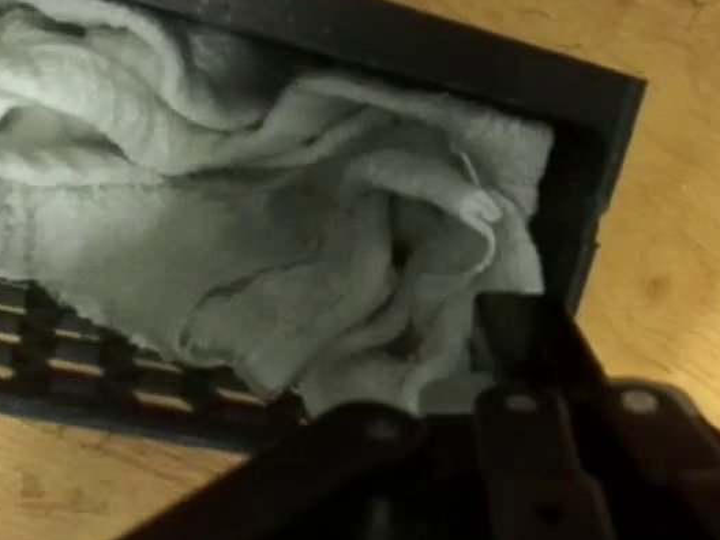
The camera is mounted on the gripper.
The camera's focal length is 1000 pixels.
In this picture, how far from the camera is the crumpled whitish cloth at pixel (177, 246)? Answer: Roughly 19.5 cm.
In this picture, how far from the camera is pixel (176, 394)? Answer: Roughly 17.7 cm.
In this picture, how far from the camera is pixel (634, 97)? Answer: Roughly 17.0 cm.
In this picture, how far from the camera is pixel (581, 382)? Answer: Roughly 14.0 cm.
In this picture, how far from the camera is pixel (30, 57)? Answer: Roughly 18.0 cm.
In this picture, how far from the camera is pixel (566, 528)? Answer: Roughly 9.7 cm.
